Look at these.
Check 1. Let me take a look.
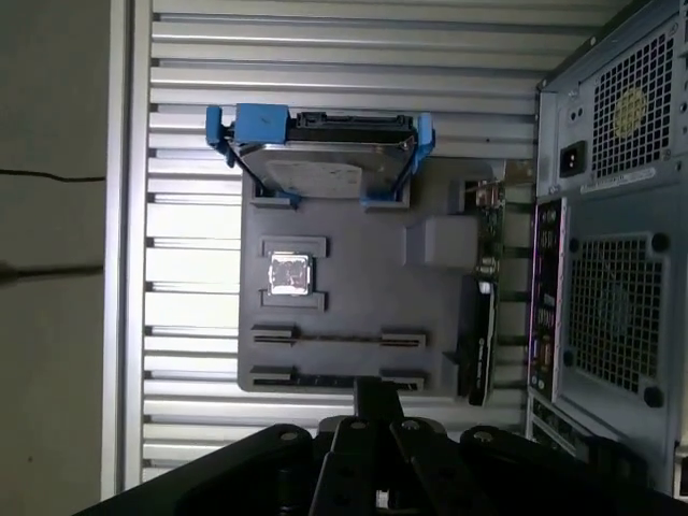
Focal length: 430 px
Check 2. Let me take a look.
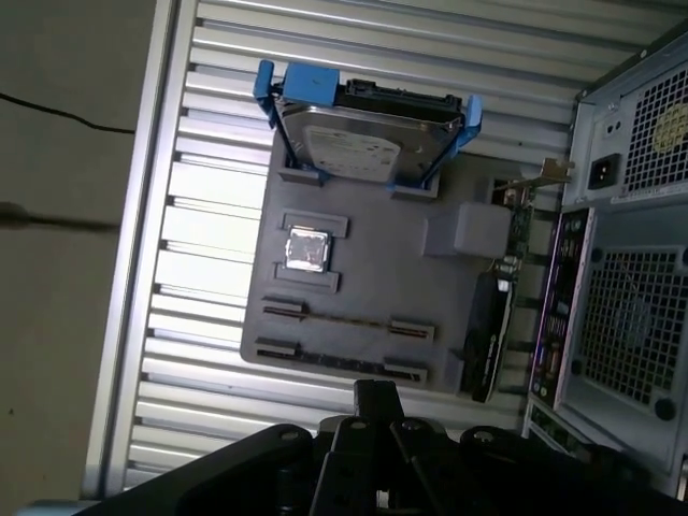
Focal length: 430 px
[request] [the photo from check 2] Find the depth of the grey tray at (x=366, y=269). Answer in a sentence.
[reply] The scene depth at the grey tray at (x=366, y=269) is 366mm.
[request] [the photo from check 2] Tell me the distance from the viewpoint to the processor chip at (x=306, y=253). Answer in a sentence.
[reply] The processor chip at (x=306, y=253) has a depth from the camera of 354mm.
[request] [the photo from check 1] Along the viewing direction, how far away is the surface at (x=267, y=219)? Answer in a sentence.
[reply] From the lens, the surface at (x=267, y=219) is about 364mm away.
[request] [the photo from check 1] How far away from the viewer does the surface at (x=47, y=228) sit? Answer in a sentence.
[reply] Looking through the camera, the surface at (x=47, y=228) is about 1183mm away.
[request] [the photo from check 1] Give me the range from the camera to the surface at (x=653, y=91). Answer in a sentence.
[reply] The depth of the surface at (x=653, y=91) is 249mm.
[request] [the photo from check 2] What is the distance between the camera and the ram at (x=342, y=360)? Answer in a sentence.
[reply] The z-distance from the camera to the ram at (x=342, y=360) is 365mm.
